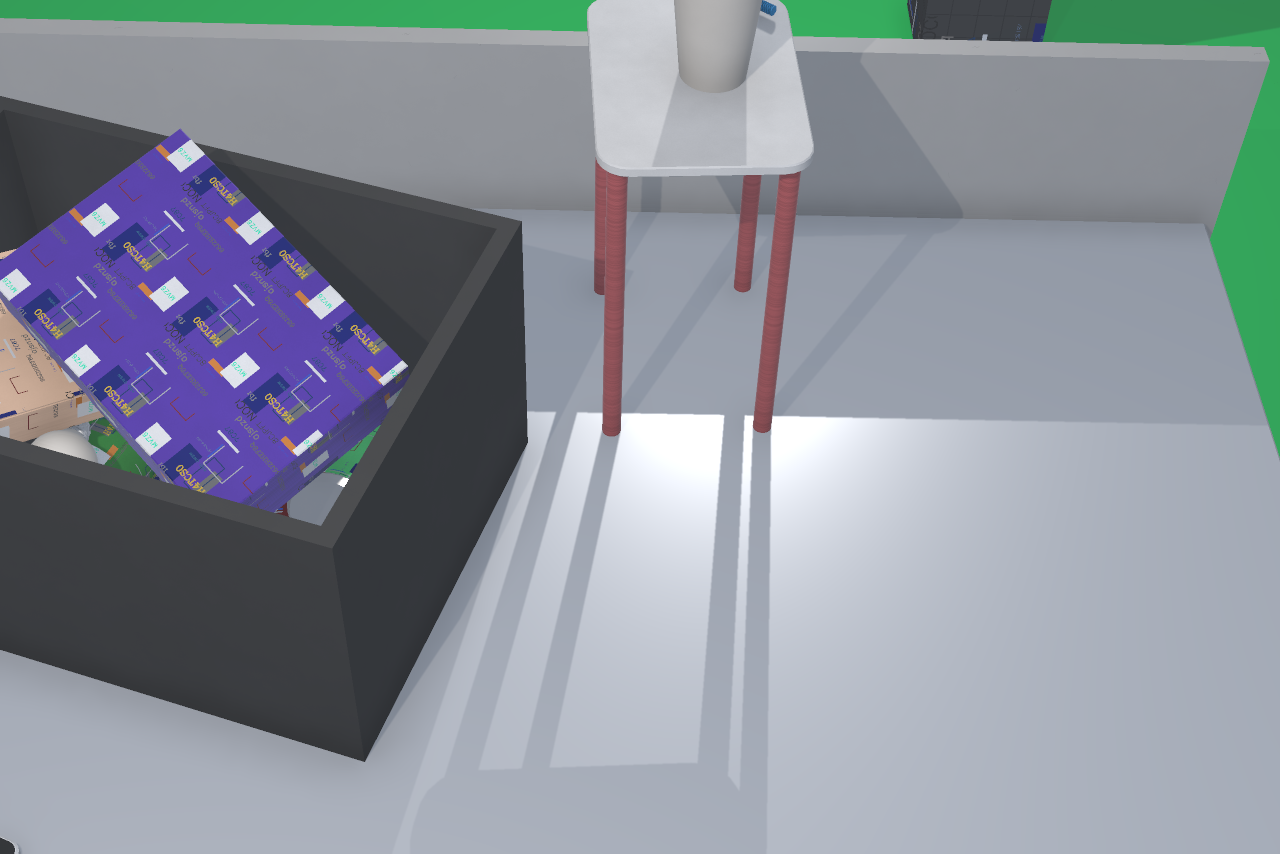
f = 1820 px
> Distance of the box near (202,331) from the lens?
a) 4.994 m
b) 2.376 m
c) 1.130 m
c
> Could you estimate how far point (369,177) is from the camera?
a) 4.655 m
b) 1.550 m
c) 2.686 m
b
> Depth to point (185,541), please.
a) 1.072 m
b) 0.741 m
a
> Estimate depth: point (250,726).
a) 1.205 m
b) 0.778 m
a
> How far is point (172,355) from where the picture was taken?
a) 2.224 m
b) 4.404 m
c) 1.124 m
c
